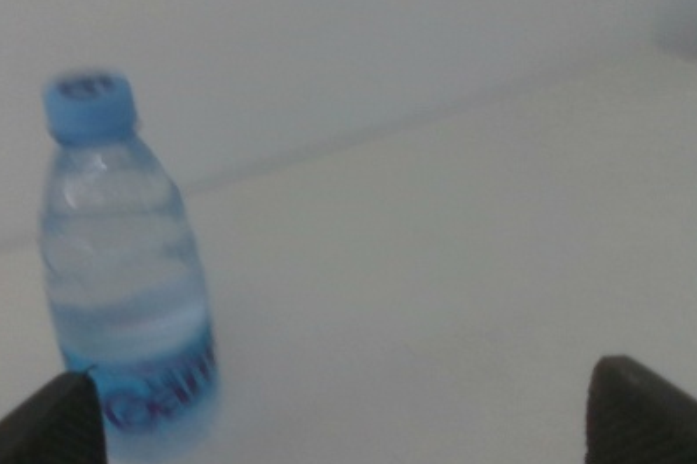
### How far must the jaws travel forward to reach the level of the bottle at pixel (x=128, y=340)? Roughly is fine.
About 18 cm along the axis.

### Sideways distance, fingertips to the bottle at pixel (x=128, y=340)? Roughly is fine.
My estimate is 8 cm to the left.

